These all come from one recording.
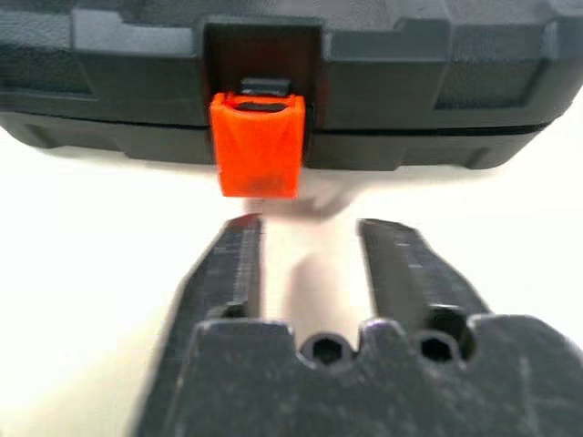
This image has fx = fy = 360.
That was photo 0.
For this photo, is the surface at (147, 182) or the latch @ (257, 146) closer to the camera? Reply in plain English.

The latch @ (257, 146), I think.

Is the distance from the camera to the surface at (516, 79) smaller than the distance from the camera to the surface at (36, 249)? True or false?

true

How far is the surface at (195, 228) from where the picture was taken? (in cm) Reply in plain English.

Looks like 13.6 cm.

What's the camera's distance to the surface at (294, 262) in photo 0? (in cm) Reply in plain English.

13.2 cm.

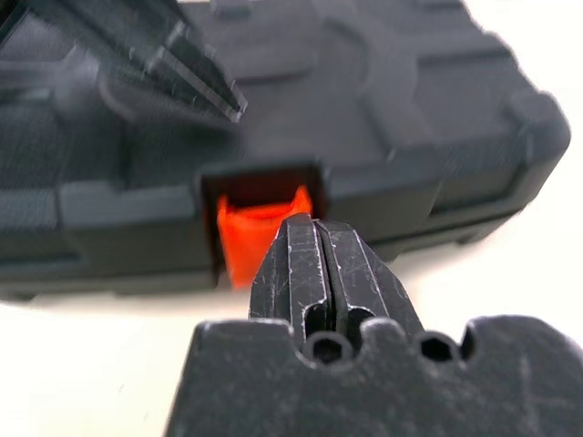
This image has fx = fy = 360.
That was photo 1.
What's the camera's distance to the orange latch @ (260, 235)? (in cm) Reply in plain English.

Maybe 10.8 cm.

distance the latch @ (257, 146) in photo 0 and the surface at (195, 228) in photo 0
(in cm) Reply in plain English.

Looks like 4.6 cm.

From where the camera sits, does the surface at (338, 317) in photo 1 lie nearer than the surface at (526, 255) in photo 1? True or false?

true

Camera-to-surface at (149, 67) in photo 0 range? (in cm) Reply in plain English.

It's roughly 10.0 cm from the lens.

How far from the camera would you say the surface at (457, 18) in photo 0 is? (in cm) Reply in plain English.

Approximately 10.1 cm.

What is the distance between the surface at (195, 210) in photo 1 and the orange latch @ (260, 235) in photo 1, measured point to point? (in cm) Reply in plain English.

Approximately 2.2 cm.

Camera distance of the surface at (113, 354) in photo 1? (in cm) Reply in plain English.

The depth is 13.1 cm.

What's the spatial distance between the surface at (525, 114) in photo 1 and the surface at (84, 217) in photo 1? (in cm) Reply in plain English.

Just about 15.6 cm.

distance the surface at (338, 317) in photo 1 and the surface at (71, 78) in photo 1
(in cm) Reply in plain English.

Roughly 13.5 cm in a straight line.

